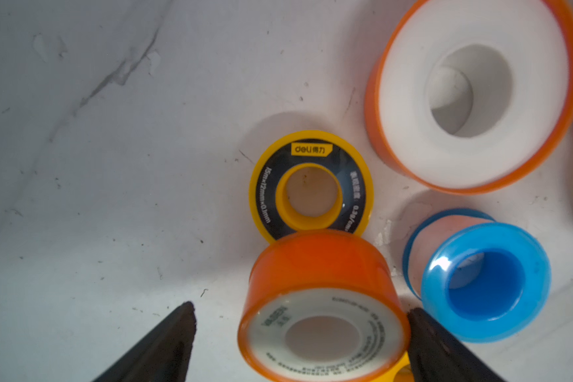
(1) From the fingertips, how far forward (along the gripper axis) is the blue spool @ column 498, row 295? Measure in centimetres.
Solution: 1.1
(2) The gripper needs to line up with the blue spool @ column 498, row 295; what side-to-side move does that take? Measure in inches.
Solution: right by 3.5
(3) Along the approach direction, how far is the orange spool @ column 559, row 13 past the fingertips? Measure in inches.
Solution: 1.3
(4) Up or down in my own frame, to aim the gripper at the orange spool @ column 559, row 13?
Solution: up
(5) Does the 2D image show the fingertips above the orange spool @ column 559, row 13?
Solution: no
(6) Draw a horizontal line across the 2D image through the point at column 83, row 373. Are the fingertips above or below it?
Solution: above
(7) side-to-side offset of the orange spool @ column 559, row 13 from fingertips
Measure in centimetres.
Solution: right by 8.8
